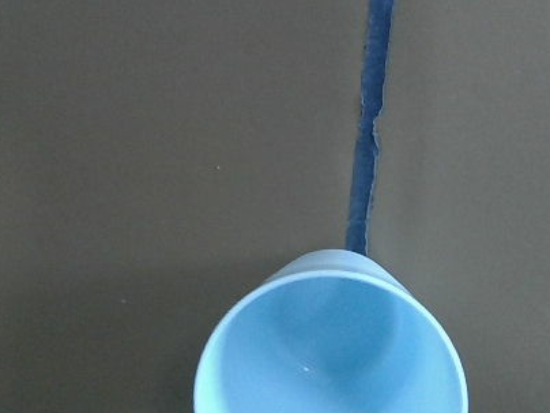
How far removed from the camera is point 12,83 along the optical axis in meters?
0.264

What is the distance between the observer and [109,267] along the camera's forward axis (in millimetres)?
270

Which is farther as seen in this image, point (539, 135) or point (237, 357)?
point (539, 135)

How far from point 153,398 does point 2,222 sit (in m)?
0.098

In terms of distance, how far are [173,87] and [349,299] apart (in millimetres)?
112

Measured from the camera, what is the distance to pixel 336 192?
25.6cm

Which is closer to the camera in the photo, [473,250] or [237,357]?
[237,357]

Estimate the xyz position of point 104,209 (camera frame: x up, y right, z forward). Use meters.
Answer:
(-0.001, -0.071, 0.267)

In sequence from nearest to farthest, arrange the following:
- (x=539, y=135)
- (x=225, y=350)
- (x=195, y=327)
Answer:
(x=225, y=350), (x=539, y=135), (x=195, y=327)

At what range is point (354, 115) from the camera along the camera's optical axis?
0.824 feet

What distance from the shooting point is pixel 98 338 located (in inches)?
10.80

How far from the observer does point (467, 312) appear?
25.7 cm

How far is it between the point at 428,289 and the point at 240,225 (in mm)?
81

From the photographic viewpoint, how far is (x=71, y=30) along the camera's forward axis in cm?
25.9

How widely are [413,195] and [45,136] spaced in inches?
6.05

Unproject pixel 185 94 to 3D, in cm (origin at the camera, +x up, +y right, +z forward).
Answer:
(4.6, -3.6, 25.7)

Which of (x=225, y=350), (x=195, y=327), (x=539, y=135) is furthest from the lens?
(x=195, y=327)

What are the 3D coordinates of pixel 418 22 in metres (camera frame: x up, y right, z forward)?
(0.073, 0.057, 0.244)

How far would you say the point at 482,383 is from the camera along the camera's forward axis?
26.0cm

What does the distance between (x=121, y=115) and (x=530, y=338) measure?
19.1 centimetres

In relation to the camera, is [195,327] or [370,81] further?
[195,327]

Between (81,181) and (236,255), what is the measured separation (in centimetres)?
7.2

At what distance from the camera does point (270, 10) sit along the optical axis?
24.9 cm
